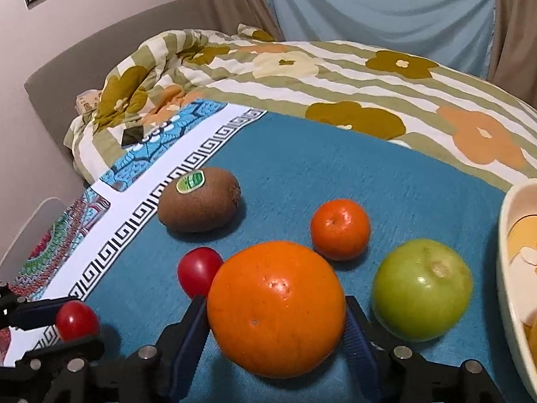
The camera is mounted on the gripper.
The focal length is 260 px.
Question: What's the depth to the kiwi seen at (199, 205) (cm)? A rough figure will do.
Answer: approx. 16 cm

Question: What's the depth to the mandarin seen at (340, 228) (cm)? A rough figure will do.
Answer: approx. 14 cm

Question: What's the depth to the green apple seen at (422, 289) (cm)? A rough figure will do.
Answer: approx. 10 cm

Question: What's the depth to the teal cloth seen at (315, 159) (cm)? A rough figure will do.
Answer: approx. 22 cm

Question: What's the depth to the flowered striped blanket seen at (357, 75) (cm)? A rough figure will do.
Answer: approx. 72 cm

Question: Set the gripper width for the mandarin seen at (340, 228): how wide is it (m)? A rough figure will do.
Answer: approx. 0.04 m

